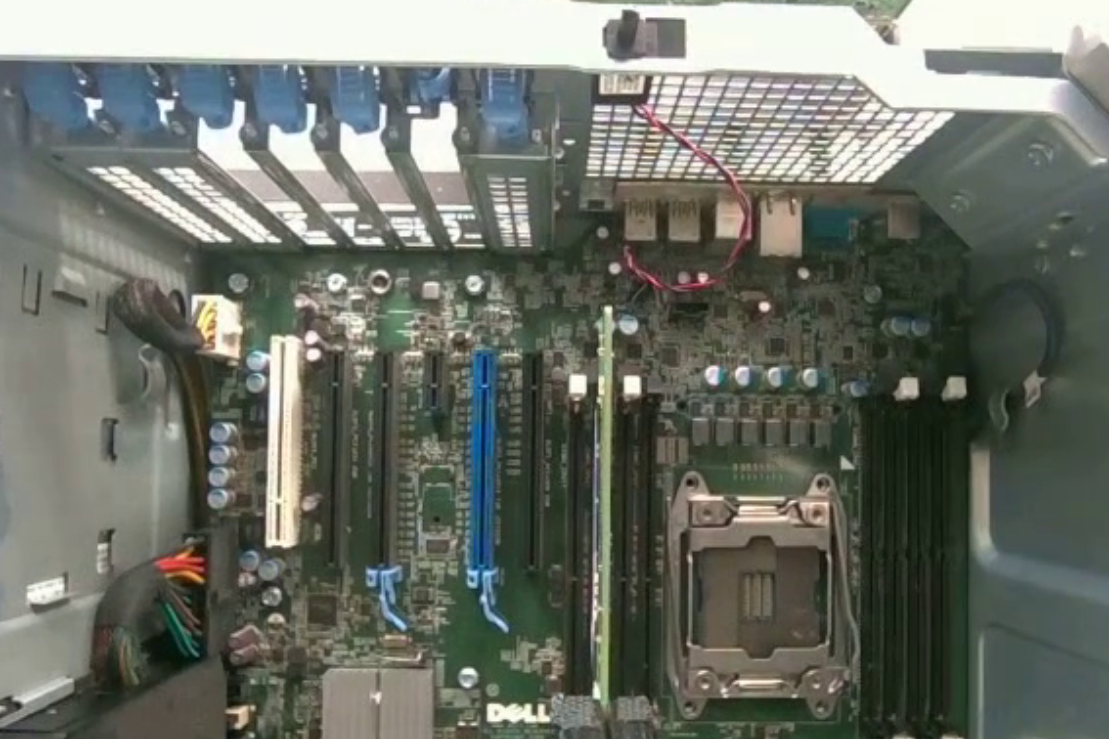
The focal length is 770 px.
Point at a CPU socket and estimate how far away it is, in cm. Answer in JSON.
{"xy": [755, 628], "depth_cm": 32.3}
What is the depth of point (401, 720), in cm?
31.4
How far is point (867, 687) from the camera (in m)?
0.321
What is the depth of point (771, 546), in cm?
32.3
